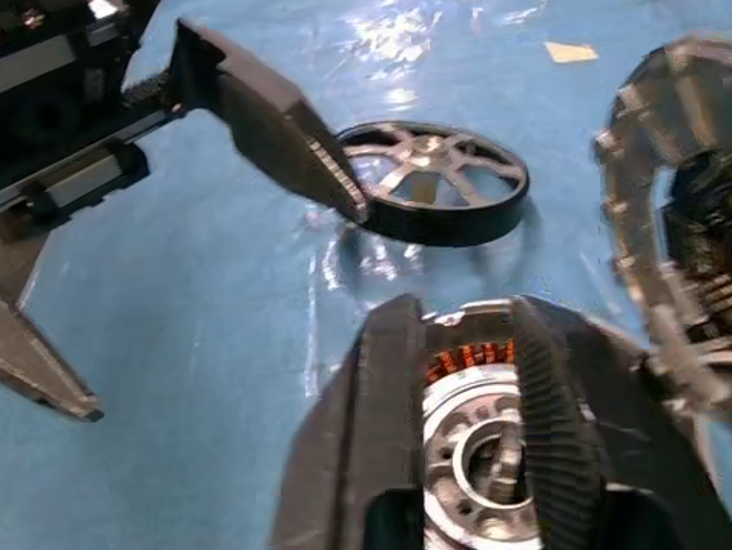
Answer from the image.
> Does the spoked rotor sit beyond the 20 inches mark from the camera? (Use "NOT_FOUND" if it's out of view.)
no
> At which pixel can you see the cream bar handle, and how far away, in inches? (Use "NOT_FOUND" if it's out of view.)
NOT_FOUND
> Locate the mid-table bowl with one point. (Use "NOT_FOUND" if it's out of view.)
NOT_FOUND
